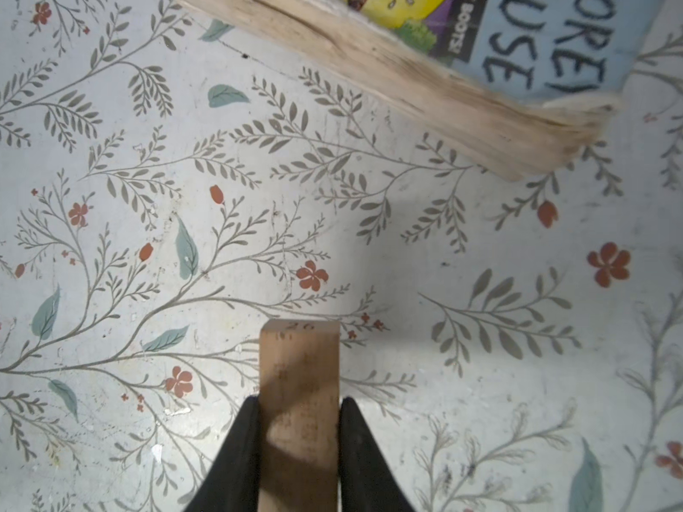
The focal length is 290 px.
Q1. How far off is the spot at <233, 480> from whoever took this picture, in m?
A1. 0.061 m

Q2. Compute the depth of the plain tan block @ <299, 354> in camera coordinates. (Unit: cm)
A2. 8.0 cm

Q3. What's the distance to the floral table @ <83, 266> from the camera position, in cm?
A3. 14.6 cm

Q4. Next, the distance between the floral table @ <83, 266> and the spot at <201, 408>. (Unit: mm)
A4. 102 mm

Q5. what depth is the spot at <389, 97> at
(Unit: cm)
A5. 12.4 cm

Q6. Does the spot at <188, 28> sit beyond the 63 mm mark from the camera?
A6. yep

